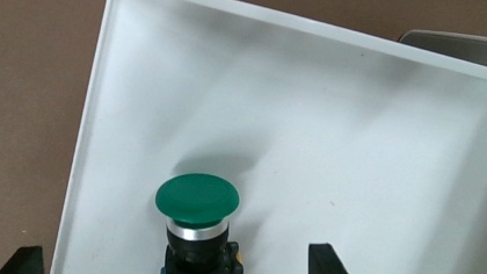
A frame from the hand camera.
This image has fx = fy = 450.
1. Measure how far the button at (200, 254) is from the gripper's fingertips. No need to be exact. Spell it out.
Forty-five millimetres
